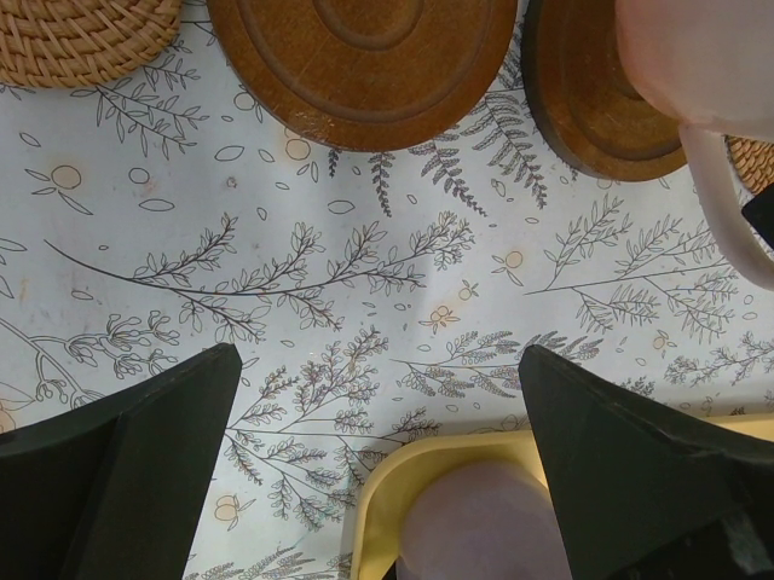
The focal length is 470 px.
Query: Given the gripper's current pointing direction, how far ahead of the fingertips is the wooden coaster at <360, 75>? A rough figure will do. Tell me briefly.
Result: Close to 8 centimeters.
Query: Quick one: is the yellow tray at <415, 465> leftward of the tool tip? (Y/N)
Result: N.
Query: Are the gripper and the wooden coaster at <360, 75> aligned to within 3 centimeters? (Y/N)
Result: N.
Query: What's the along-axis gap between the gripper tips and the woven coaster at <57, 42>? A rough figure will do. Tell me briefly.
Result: The woven coaster at <57, 42>: 7 centimeters.
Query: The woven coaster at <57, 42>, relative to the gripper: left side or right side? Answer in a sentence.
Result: I'm going with left.
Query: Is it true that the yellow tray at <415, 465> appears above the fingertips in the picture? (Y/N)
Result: N.
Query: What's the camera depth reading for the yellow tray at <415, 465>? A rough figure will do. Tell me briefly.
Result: Approximately 22 centimeters.
